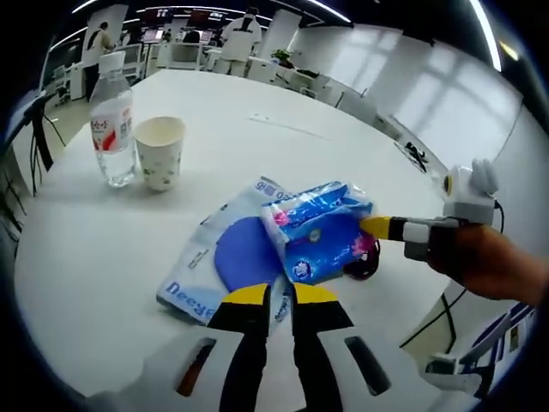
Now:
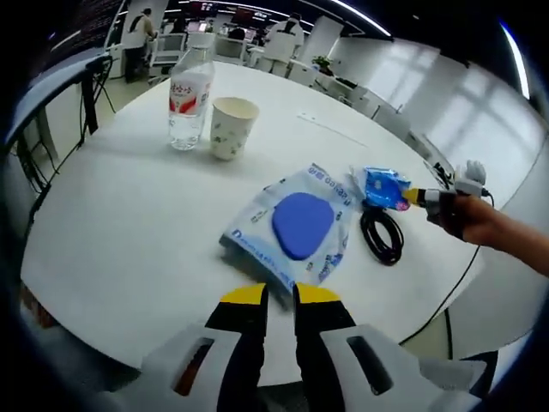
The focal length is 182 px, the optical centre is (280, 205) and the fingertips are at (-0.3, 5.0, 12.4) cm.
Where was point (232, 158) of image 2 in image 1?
[167, 188]
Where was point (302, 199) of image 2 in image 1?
[248, 226]
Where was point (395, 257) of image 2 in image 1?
[368, 269]
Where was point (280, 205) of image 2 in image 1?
[222, 239]
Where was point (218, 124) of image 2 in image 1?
[141, 155]
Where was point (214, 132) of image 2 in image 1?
[142, 164]
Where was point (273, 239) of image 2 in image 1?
[218, 285]
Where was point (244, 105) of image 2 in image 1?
[169, 126]
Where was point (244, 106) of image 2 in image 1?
[168, 129]
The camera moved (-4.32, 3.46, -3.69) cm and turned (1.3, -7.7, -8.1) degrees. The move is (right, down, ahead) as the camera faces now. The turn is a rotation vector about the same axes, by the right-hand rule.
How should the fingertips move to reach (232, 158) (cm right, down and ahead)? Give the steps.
Same point in image 1: (167, 188)
Lens distortion: too large to triangulate
Estimated depth ~ 26.1 cm
Right of the camera ~ -7.3 cm
Down from the camera ~ -7.0 cm
From the fingertips = (right, down, depth) - fingertips = (-7.3, -7.0, 26.1) - (-0.3, 5.0, 12.4) = (-7.0, -12.0, 13.7) cm
Between the fingers? no
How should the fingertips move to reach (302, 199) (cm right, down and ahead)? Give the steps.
Same point in image 1: (248, 226)
Lens distortion: small
With the camera's turn undone = (248, 226) rotated by (-1.3, 7.7, 8.1) degrees = (270, 227)
Shift in x = 270 - 302 = -32 px
Pixels from centre = 270 - 280 = -10 px
Depth = (focal length * move right - pixels from centre * move ahead) / shift = (182 * (-4.32) - (-10) * (-3.69)) / (-32) = (-786.24 - 36.9) / (-32) = -823.14 / (-32) = 25.7 cm
Right of the camera = (x - centre x) * depth / focal length = (302 - 280) * 25.7 / 182 = 3.1 cm
Down from the camera = (y - centre y) * depth / focal length = (199 - 205) * 25.7 / 182 = -0.8 cm
From the fingertips = (right, down, depth) - fingertips = (3.1, -0.8, 25.7) - (-0.3, 5.0, 12.4) = (3.4, -5.8, 13.3) cm
Between the fingers? no
